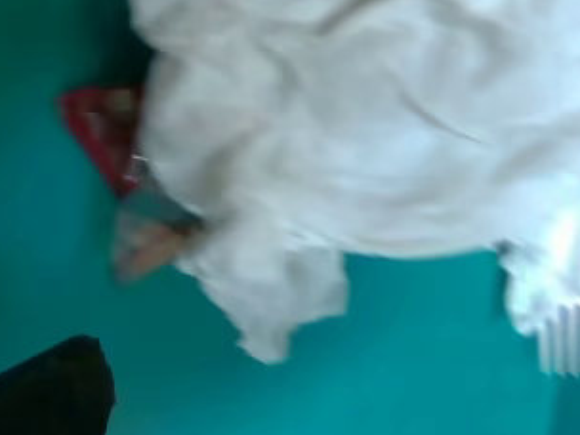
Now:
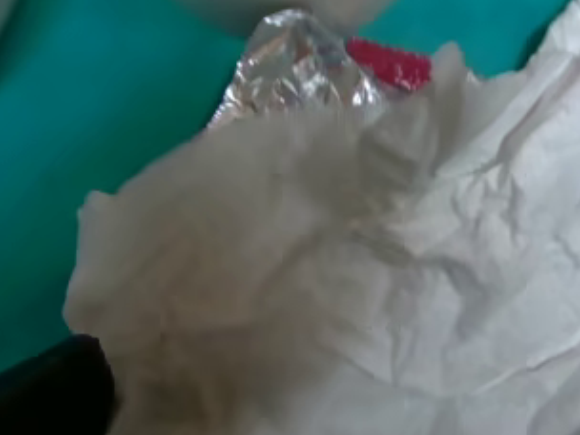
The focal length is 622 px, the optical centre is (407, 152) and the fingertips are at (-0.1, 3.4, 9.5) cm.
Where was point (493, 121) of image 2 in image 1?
out of view
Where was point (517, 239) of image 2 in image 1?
[538, 22]
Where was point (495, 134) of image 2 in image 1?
out of view
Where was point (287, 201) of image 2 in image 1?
out of view
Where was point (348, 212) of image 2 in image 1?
out of view
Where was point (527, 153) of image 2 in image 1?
out of view
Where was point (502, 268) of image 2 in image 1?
[520, 40]
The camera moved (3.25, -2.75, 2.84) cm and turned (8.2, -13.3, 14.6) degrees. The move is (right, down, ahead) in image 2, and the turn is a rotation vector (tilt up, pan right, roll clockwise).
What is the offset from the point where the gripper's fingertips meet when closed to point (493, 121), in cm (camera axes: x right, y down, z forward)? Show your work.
Same point in image 1: out of view, so can't triangulate
Estimated depth: about 9.2 cm
Right of the camera = (x - centre x) * depth / focal length = (493 - 407) * 9.2 / 622 = 1.3 cm
Down from the camera = (y - centre y) * depth / focal length = (121 - 152) * 9.2 / 622 = -0.5 cm
From the fingertips = (right, down, depth) - fingertips = (1.3, -0.5, 9.2) - (-0.1, 3.4, 9.5) = (1.4, -3.9, -0.3) cm
Would closing now pinch that exact spot? no
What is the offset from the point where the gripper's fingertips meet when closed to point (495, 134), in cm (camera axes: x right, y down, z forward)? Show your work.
Same point in image 1: out of view, so can't triangulate
Estimated depth: about 9.2 cm
Right of the camera = (x - centre x) * depth / focal length = (495 - 407) * 9.2 / 622 = 1.3 cm
Down from the camera = (y - centre y) * depth / focal length = (134 - 152) * 9.2 / 622 = -0.3 cm
From the fingertips = (right, down, depth) - fingertips = (1.3, -0.3, 9.2) - (-0.1, 3.4, 9.5) = (1.4, -3.7, -0.3) cm
Would closing now pinch that exact spot? no
